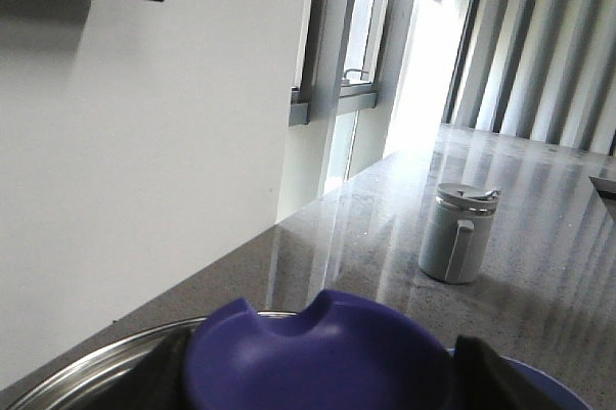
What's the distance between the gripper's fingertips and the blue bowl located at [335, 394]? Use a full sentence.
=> The gap between the jaw tips and the blue bowl located at [335, 394] is about 0.6 inches.
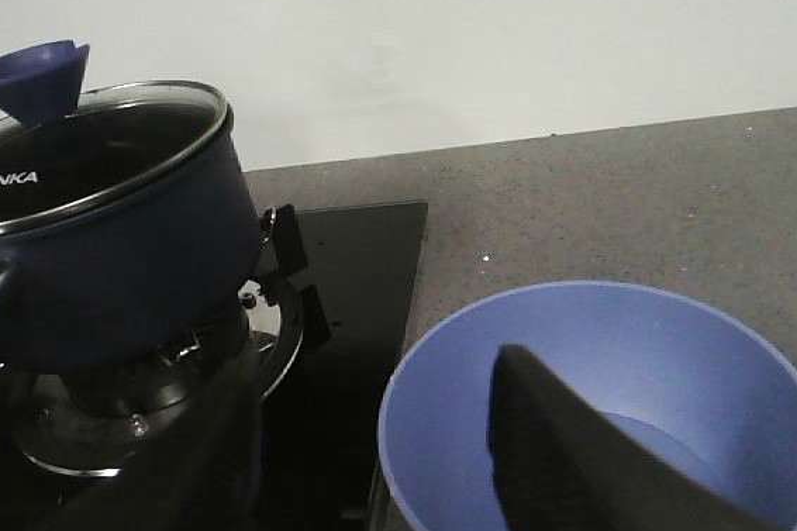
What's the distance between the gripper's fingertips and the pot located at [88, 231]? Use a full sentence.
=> The gap between the jaw tips and the pot located at [88, 231] is about 8.9 inches.
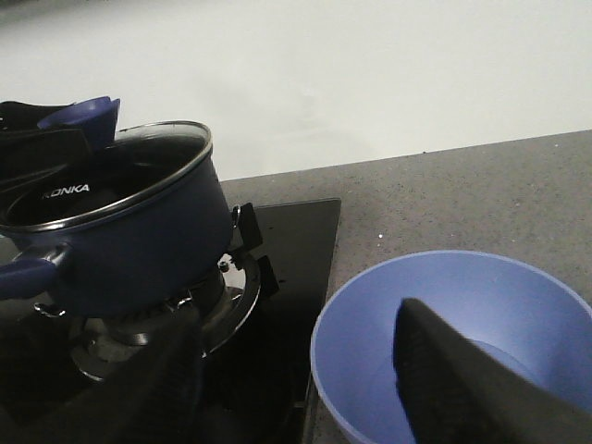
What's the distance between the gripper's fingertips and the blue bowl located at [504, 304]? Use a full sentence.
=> The gap between the jaw tips and the blue bowl located at [504, 304] is about 8.5 inches.
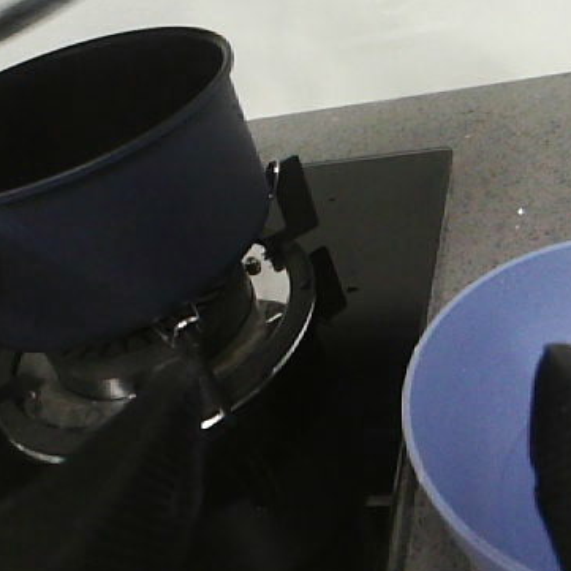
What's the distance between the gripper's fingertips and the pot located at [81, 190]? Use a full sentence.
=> The gap between the jaw tips and the pot located at [81, 190] is about 8.6 inches.
